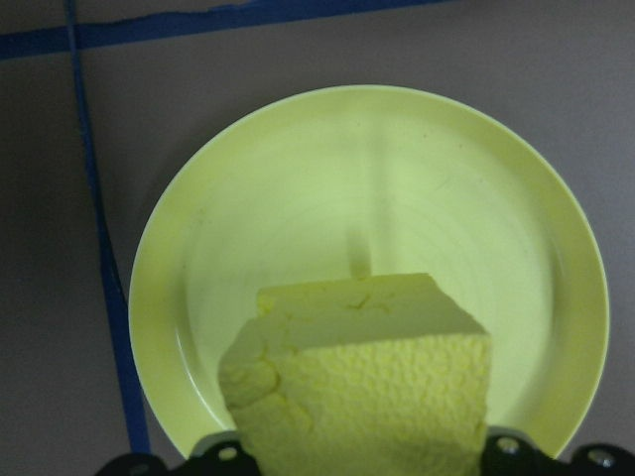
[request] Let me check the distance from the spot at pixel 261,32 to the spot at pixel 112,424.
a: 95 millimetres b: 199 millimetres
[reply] b
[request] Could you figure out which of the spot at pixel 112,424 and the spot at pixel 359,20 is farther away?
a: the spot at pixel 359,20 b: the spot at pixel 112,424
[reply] b
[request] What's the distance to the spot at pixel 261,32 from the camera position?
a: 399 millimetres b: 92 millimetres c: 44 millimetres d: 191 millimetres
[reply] d
